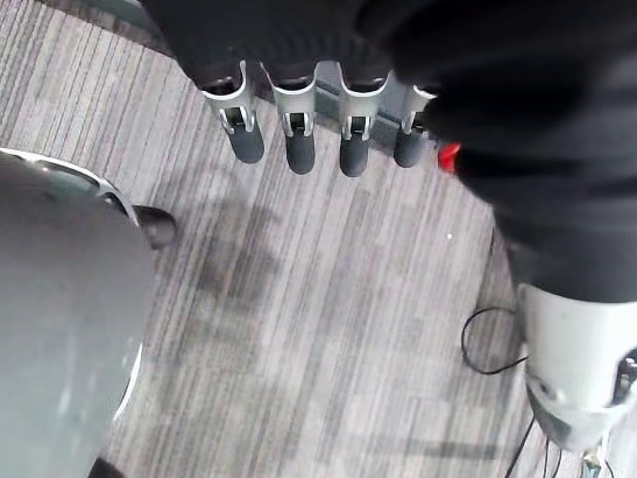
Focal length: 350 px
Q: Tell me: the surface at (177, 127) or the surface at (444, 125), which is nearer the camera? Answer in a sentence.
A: The surface at (444, 125) is in front.
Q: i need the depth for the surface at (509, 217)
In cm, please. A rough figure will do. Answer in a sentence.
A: That's 8 cm.
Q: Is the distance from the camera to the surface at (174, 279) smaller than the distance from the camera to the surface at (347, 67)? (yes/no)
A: No
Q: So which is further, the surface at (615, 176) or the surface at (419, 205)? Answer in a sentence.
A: That would be the surface at (419, 205).
